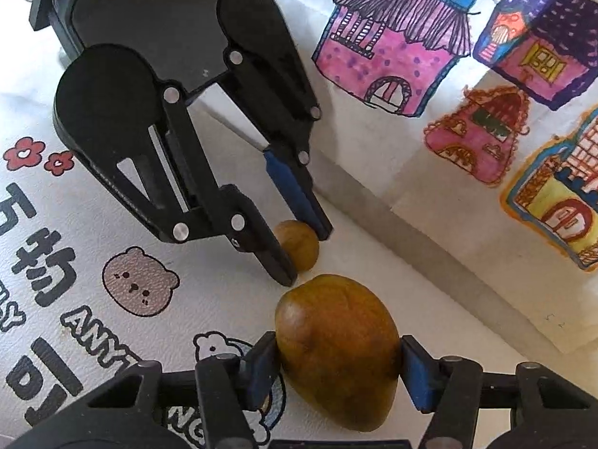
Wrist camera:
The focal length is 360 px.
I'm wondering whether the larger brown-yellow fruit at <336, 334> is less wide than 3 cm.
A) Yes
B) No
B

Report the depth value at the larger brown-yellow fruit at <336, 334>.
A) 5.8 cm
B) 26.0 cm
C) 55.0 cm
D) 12.3 cm
D

